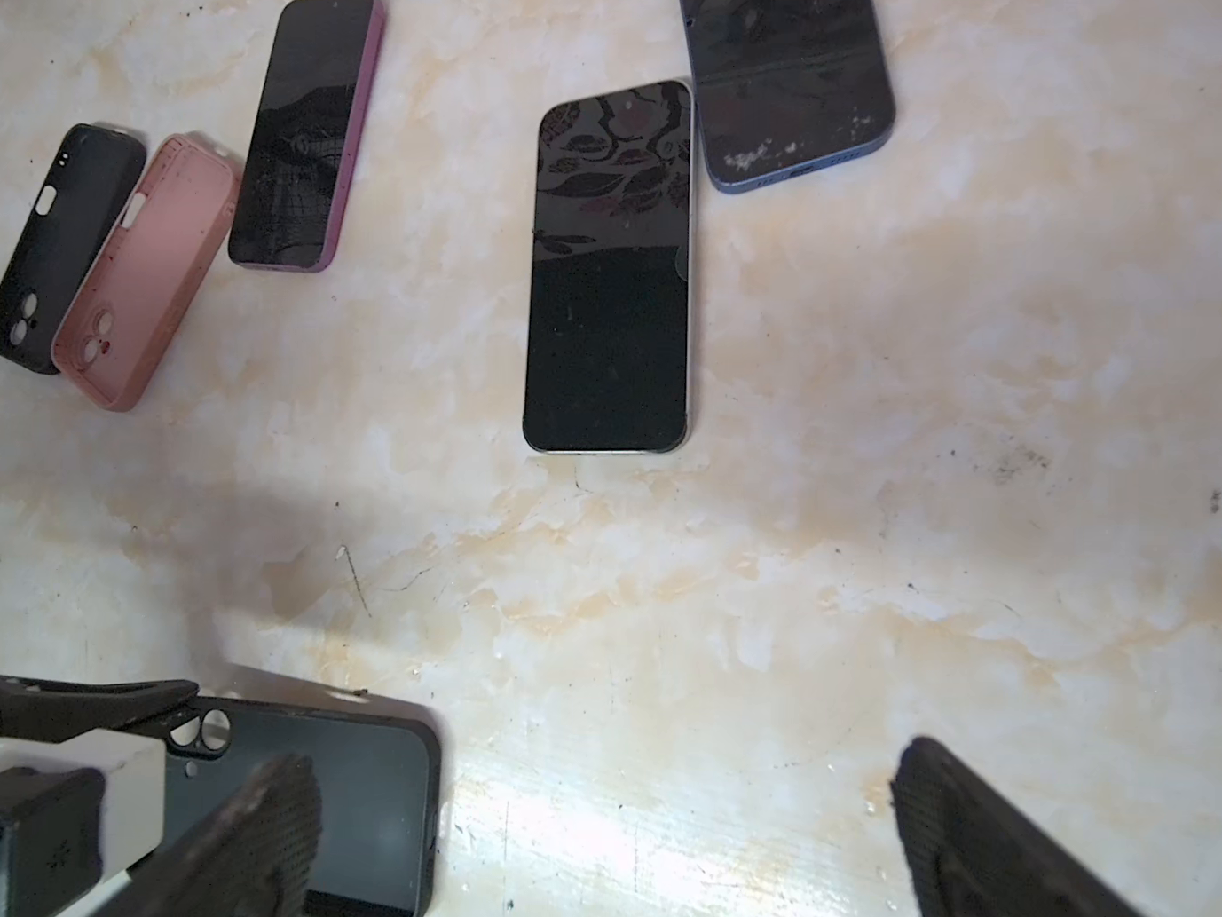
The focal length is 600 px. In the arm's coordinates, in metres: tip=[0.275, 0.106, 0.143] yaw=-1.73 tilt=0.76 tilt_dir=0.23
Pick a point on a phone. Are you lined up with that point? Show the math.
Phone: pixel (305, 135)
Spot straight below the gripper: (721, 667)
Gap right in the picture ≈ -0.206 m
Gap up in the picture ≈ 0.247 m
Picture right, in the arm's axes = (cos(yaw), sin(yaw)) = (cos(-1.73), sin(-1.73)) = (-0.159, -0.987)
Picture up, in the arm's axes = (-sin(yaw), cos(yaw)) = (0.987, -0.159)
Move = gap right × picture right + gap up × picture up = -0.206 × (-0.159, -0.987) + 0.247 × (0.987, -0.159) = (0.277, 0.164) m
Goal = tip + move = (0.275, 0.106) + (0.277, 0.164) = (0.552, 0.270) m
Length of the move = √(0.277² + 0.164²) = 0.322 m
Lined up (within 0.02 m)? 0.322 ≥ 0.02, so no
